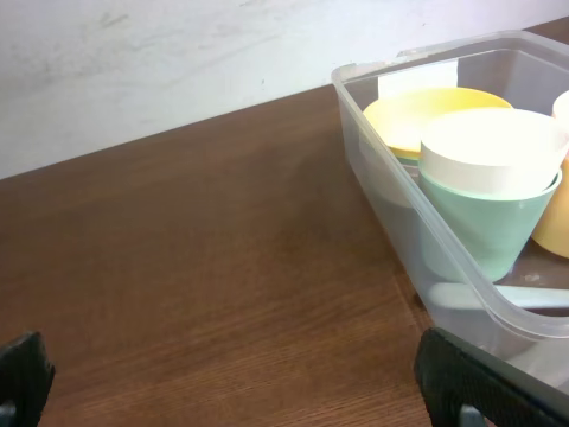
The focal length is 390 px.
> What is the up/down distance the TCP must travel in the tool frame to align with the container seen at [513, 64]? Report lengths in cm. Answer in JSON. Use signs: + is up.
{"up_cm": 4}
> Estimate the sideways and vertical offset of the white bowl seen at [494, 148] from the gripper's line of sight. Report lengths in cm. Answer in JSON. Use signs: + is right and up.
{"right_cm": 15, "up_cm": 1}
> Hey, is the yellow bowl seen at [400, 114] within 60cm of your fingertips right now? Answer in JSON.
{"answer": true}
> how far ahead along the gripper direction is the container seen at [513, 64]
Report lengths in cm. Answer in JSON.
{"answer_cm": 33}
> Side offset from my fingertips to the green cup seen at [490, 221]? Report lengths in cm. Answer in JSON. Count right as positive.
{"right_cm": 15}
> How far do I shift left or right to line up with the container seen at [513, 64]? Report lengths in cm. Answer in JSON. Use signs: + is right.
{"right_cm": 27}
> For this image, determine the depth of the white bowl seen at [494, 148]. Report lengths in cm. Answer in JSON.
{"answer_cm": 22}
